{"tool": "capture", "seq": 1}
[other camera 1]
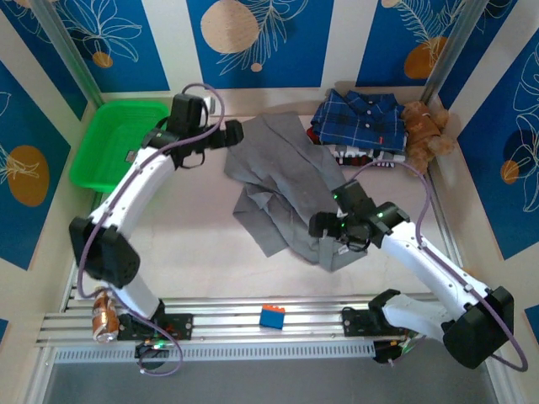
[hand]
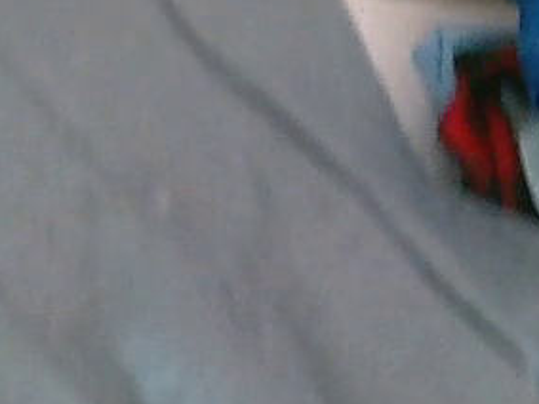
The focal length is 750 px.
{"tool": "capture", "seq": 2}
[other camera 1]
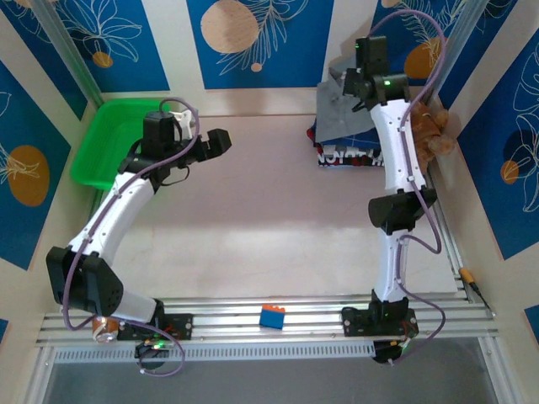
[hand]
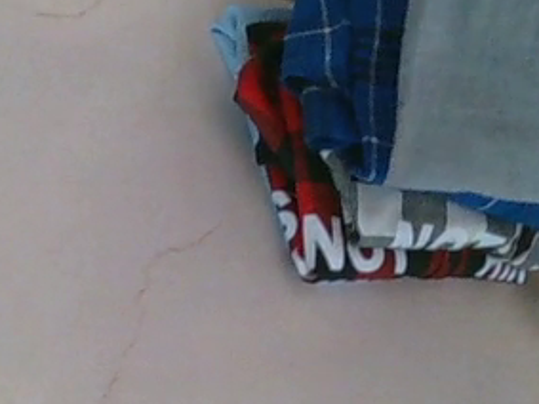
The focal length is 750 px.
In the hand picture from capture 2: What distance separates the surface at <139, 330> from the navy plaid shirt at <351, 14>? 10 inches.
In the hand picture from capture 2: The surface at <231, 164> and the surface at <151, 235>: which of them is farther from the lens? The surface at <231, 164>.
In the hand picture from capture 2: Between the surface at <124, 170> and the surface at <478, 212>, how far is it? 10 inches.
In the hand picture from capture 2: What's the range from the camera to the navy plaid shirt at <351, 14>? 20 inches.
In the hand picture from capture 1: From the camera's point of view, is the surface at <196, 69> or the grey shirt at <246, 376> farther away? The surface at <196, 69>.
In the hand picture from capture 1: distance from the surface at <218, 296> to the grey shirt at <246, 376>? 2 inches.
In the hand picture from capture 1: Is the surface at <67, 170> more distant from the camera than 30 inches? No.
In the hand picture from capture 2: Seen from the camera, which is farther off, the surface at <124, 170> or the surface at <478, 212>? The surface at <478, 212>.
